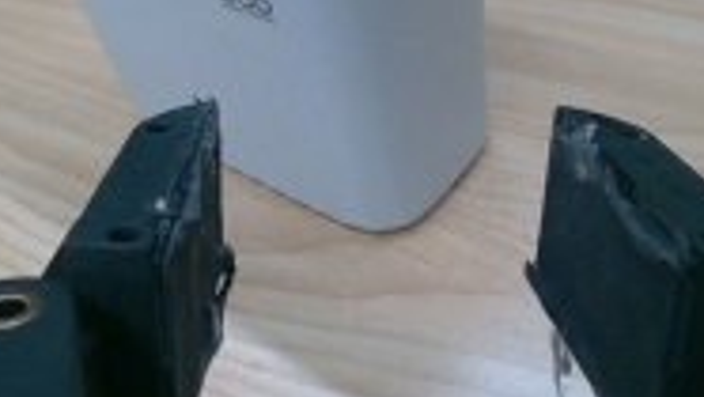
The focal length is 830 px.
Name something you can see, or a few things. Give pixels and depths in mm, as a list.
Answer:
- holder (293, 13): 209 mm

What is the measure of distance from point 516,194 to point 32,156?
19.8 centimetres

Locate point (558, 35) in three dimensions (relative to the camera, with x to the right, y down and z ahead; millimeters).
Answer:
(83, -66, 333)

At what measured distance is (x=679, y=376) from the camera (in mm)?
78

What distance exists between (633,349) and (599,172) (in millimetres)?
19

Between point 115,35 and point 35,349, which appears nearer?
point 35,349

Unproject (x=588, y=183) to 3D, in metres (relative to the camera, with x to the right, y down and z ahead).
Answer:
(0.026, -0.002, 0.092)

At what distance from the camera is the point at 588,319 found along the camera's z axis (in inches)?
3.69

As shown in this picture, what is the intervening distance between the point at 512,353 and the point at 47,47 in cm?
27.3

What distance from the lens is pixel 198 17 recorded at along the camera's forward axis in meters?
0.239

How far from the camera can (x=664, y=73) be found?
1.014ft

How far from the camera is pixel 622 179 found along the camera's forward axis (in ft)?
0.287

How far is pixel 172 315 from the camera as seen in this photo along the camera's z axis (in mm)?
76

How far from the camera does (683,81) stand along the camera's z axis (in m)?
0.304

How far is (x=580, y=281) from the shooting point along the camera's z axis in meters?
0.095

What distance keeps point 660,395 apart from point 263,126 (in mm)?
198

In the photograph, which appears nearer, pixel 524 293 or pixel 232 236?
pixel 524 293

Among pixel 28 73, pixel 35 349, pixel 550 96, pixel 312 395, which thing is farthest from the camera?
pixel 28 73
